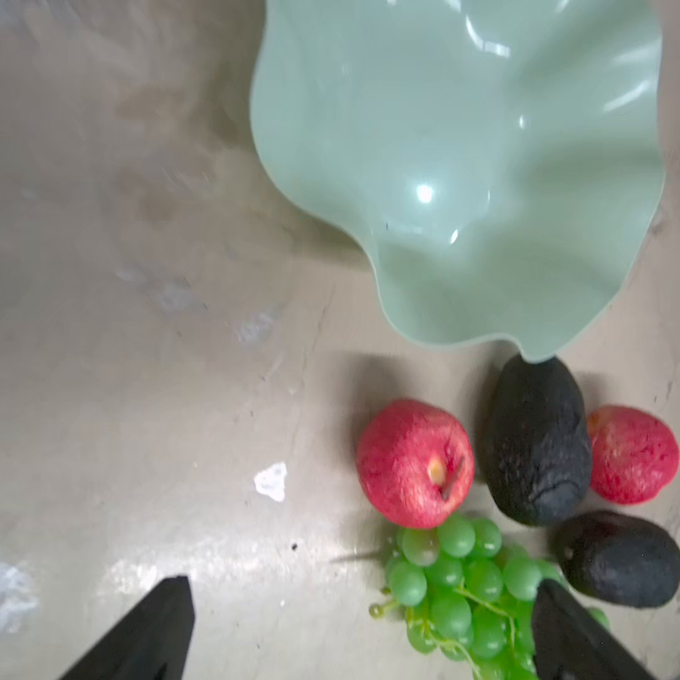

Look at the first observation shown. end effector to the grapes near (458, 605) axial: 6.8 centimetres
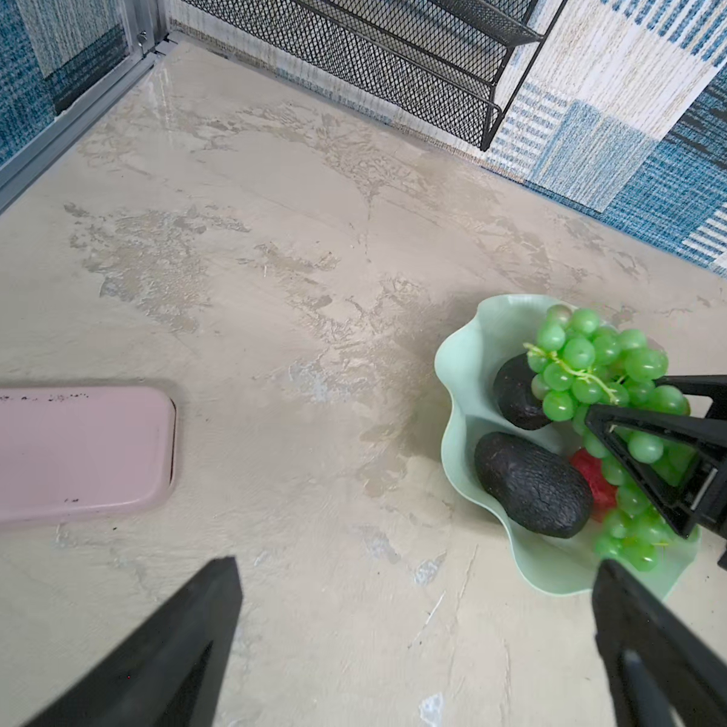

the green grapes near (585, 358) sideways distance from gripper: Right: 11.5 centimetres
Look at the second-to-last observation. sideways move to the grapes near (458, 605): Right: 4.8 centimetres
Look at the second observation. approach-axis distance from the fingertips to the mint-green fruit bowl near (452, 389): 19.1 centimetres
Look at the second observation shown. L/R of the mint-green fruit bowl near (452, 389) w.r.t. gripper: Right
